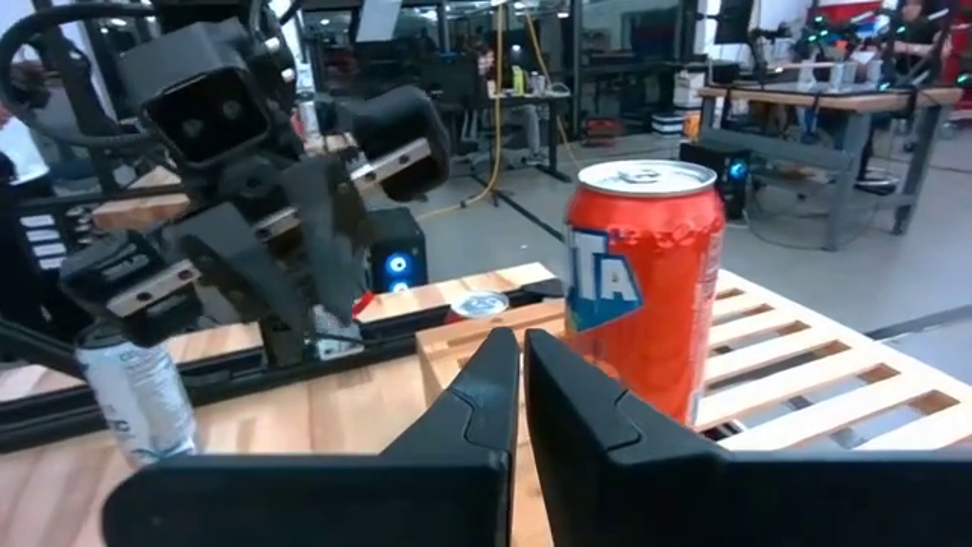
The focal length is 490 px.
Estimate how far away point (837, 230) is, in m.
2.814
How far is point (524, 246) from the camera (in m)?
3.229
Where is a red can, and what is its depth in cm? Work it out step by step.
Position in the image: (646, 219)
Edges: (570, 278), (713, 297)
Size in the image = √((713 - 570)² + (297 - 278)²) = 144 px
Real size ≈ 5.9 cm
Distance from the camera = focal length × real size / size in the image = 490 × 5.9 / 144 = 20.1 cm
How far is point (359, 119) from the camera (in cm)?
23.7
